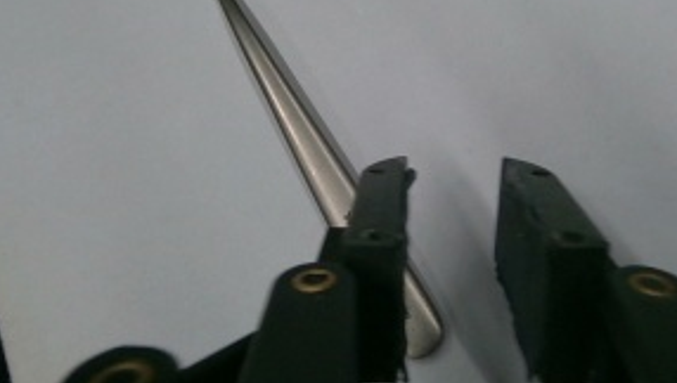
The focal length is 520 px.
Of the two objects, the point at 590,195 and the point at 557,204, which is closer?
the point at 557,204

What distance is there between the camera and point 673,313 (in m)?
0.057

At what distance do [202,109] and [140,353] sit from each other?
9.9cm

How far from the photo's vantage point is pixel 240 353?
0.071m

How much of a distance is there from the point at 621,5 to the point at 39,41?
18.3cm

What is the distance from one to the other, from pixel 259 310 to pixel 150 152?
59mm

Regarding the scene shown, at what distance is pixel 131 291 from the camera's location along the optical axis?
0.141m

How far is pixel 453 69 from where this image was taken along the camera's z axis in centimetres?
13.6

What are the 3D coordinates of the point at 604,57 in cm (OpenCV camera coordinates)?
(6.9, -3.5, 12.5)

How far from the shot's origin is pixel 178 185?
14.8 centimetres

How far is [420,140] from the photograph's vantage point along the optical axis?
132mm

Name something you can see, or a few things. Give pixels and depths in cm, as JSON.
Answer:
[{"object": "fork", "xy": [280, 100], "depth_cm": 14.7}]

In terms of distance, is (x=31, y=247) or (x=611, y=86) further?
(x=31, y=247)

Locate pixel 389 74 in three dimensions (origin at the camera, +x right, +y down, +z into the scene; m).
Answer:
(0.014, -0.033, 0.141)

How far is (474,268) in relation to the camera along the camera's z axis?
0.390 feet

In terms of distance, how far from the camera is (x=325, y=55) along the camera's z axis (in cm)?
14.9

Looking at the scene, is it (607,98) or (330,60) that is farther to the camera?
(330,60)

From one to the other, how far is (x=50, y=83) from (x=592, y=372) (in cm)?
17.4
